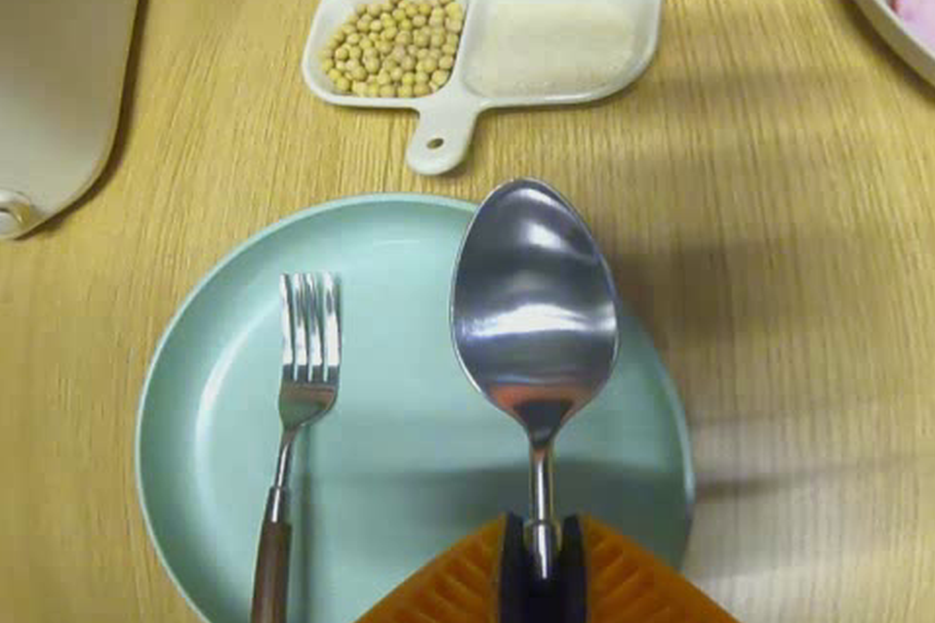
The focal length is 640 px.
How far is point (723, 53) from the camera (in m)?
0.248
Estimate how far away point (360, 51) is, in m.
0.270
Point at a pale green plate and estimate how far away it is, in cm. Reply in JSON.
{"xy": [412, 459], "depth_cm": 21.5}
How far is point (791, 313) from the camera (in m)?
0.211
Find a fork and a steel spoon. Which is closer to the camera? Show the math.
Fork: pixel (307, 290), depth ≈ 23.5 cm
Steel spoon: pixel (533, 284), depth ≈ 16.2 cm
Compare the depths: 16.2 < 23.5
Answer: steel spoon
